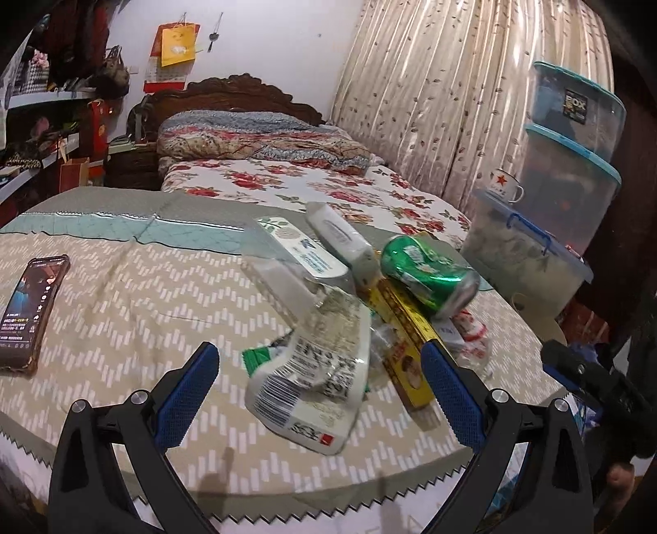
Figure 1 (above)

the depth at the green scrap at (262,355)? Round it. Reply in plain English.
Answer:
20 cm.
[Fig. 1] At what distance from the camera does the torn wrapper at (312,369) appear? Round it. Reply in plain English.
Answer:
Around 17 cm.
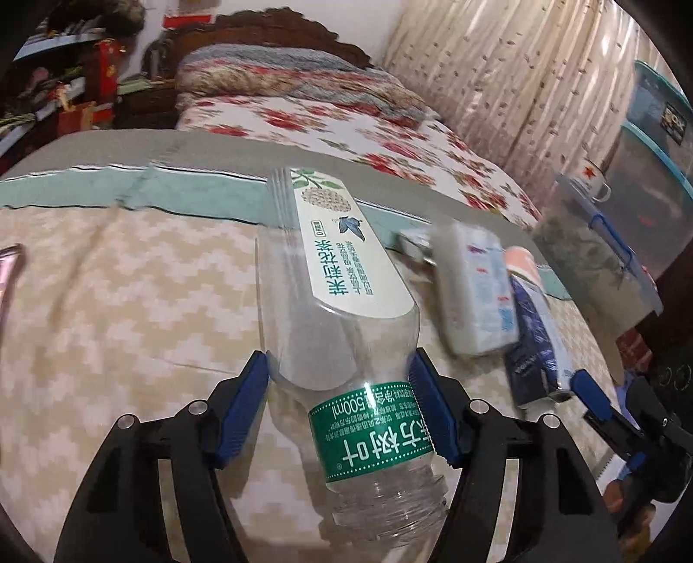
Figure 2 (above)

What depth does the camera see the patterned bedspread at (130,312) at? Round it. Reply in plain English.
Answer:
Depth: 12 cm.
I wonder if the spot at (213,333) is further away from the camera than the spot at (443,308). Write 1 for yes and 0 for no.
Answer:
0
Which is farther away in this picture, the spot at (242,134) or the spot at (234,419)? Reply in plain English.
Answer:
The spot at (242,134), it's more distant.
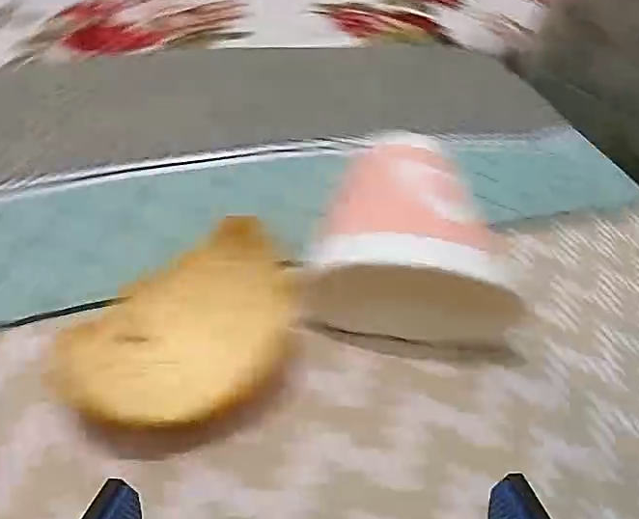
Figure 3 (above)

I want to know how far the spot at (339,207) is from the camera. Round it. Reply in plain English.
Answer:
Roughly 24 cm.
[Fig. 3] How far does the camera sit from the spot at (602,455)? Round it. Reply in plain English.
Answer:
The depth is 21 cm.
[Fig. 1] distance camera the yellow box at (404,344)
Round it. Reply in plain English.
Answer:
Estimated at 21 cm.
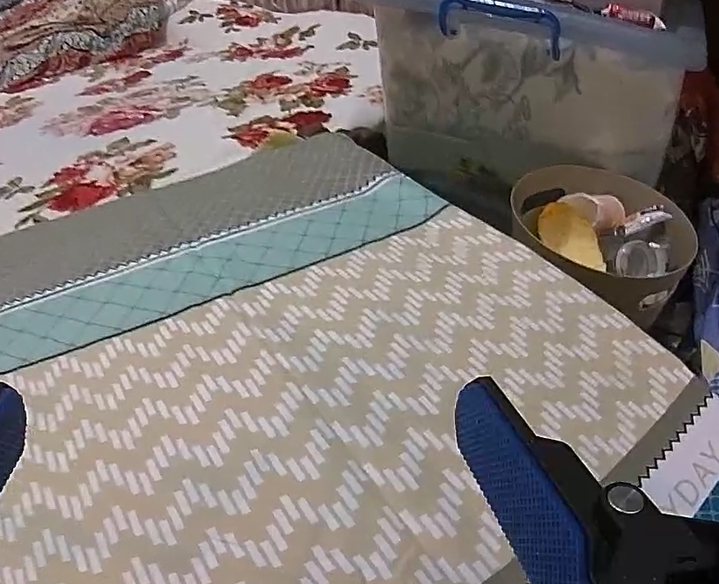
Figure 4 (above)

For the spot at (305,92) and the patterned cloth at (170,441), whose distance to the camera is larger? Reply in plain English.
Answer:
Farther: the spot at (305,92)
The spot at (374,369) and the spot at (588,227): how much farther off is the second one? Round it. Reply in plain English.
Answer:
Estimated 14 cm.
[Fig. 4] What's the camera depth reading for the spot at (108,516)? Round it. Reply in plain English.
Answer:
It's roughly 25 cm from the lens.
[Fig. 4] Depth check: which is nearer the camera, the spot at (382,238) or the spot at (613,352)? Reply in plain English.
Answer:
The spot at (613,352) sits closer.
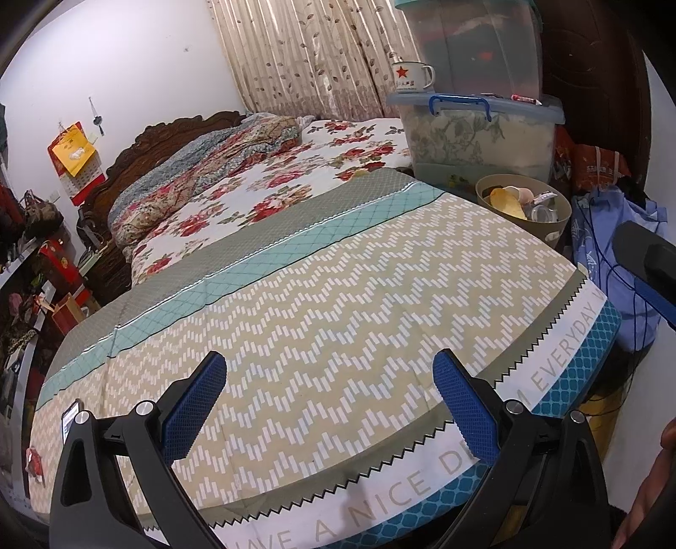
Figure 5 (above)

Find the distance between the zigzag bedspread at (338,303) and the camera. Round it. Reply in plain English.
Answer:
Roughly 31 cm.
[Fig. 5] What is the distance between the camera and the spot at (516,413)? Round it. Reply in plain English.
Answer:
I'd estimate 6 cm.
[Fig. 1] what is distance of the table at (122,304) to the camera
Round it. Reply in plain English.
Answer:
19 cm.
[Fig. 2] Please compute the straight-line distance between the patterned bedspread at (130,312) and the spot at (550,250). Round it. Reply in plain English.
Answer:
Approximately 85 cm.
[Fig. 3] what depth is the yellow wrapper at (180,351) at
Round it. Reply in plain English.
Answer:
It's roughly 19 cm from the lens.
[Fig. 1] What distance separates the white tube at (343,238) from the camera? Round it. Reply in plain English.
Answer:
27 cm.
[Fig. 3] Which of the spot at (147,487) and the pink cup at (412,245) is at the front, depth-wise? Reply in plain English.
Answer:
The nearer one is the spot at (147,487).
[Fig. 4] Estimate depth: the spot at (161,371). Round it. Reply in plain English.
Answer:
Its depth is about 35 cm.
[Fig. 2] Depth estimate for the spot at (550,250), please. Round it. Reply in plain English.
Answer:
That's 56 cm.
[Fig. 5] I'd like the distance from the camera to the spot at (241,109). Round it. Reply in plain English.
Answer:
The depth is 202 cm.
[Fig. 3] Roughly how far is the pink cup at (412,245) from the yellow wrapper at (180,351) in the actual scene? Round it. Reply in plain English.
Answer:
Approximately 9 cm.
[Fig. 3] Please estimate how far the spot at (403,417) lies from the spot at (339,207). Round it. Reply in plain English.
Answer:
My estimate is 9 cm.
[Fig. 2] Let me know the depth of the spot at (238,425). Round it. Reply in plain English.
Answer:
Depth: 7 cm.
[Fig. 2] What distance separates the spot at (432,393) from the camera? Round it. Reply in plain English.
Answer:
8 cm.
